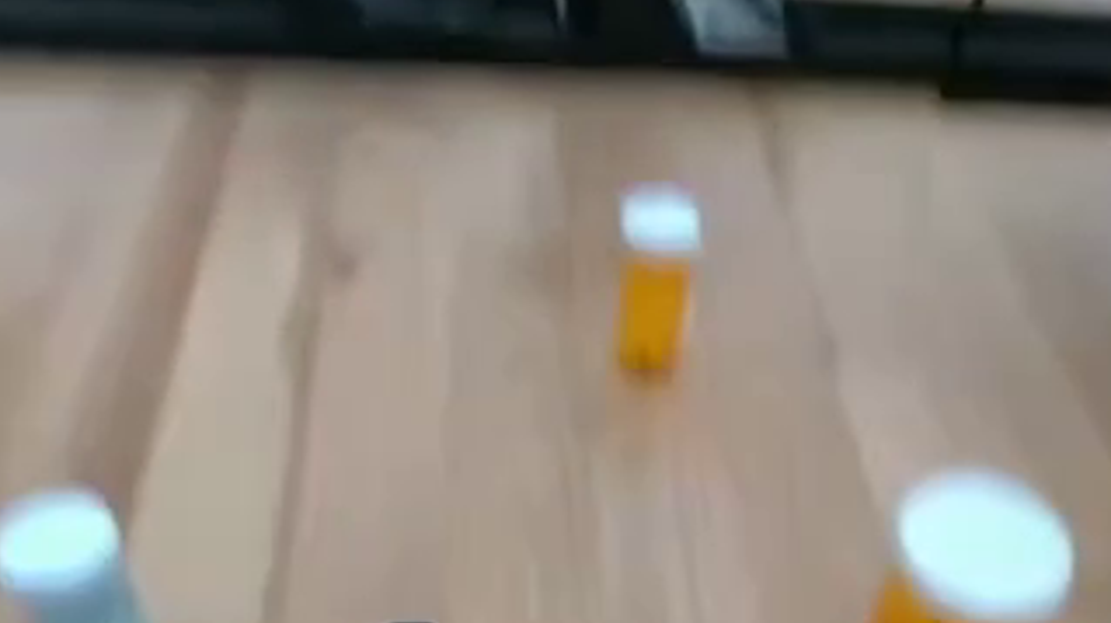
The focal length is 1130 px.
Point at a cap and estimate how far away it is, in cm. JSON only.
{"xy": [983, 537], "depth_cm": 28.3}
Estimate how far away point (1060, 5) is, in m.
0.606
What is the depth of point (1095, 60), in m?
0.574
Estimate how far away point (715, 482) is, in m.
0.375
